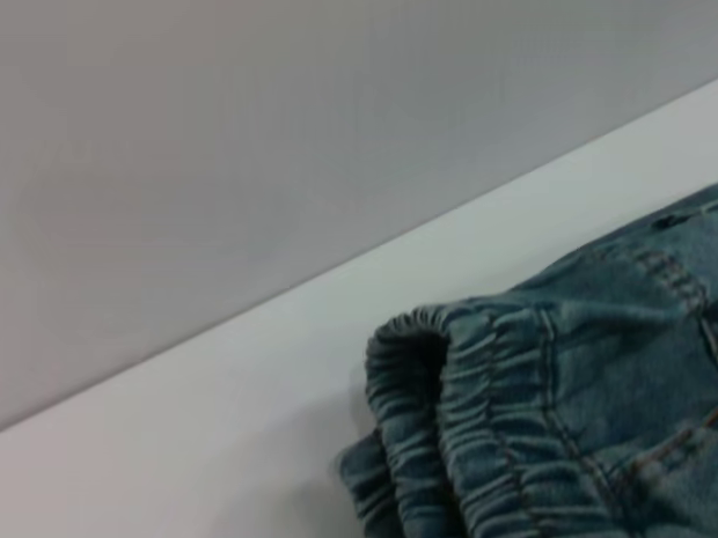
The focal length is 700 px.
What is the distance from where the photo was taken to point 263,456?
10.70 inches

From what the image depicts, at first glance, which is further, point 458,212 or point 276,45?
point 458,212

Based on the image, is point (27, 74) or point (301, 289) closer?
point (27, 74)

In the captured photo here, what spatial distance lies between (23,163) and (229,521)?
0.14 meters

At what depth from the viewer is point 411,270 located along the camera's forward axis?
0.33 metres

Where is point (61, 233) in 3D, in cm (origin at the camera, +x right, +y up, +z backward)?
(-11.1, 1.3, -26.6)

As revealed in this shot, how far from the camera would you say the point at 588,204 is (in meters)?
0.35

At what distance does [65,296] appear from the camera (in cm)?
28.4

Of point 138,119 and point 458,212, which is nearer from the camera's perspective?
point 138,119

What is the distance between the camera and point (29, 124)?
0.771ft

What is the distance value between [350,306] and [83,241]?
0.378ft

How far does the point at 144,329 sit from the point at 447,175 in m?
0.16

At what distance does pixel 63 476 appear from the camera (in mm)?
276

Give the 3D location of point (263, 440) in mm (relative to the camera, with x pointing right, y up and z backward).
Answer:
(-37, -67, -276)

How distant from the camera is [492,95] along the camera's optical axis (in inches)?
13.11

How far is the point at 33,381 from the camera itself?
301mm

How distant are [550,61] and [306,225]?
14.1 cm

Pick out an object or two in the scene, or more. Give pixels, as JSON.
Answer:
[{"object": "gathered waistband", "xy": [478, 442]}]
